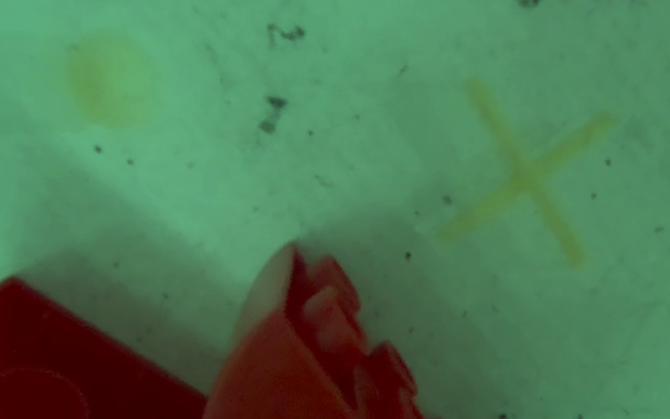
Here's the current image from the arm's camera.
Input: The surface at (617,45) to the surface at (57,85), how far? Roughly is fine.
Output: As the crow flies, the surface at (617,45) to the surface at (57,85) is 8cm.
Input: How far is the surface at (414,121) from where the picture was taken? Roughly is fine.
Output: The z-distance from the camera to the surface at (414,121) is 9cm.
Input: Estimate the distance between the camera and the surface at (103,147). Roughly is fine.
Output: The distance between the camera and the surface at (103,147) comes out to 9cm.
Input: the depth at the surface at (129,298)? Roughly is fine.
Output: In camera coordinates, the surface at (129,298) has a depth of 10cm.
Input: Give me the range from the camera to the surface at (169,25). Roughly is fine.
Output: The surface at (169,25) has a depth from the camera of 9cm.
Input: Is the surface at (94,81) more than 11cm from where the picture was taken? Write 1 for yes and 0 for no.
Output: 0
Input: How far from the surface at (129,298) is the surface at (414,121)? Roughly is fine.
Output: A string stretched from the surface at (414,121) to the surface at (129,298) would measure 5cm.
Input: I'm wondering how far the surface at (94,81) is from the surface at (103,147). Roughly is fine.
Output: The actual distance between the surface at (103,147) and the surface at (94,81) is close to 1cm.
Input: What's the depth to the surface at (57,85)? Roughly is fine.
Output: The surface at (57,85) is at a depth of 9cm.
